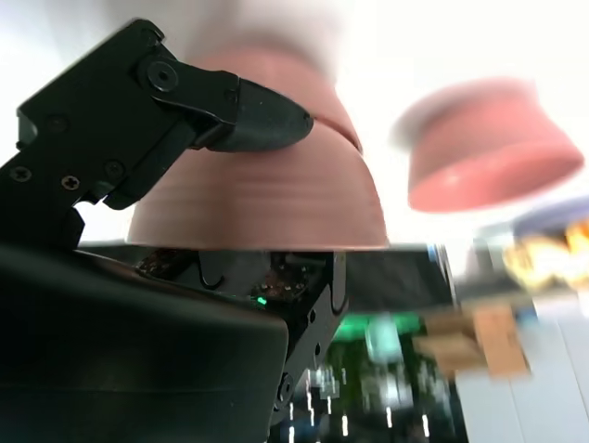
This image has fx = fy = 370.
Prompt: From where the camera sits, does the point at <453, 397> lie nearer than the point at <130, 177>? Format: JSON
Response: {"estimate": false}

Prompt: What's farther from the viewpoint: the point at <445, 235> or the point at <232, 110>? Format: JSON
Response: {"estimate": "point at <445, 235>"}

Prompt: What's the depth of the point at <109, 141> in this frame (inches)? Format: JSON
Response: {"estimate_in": 2.9}

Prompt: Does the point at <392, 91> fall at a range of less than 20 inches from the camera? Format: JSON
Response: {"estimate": true}

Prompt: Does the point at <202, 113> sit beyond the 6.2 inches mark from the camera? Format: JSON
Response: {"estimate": false}

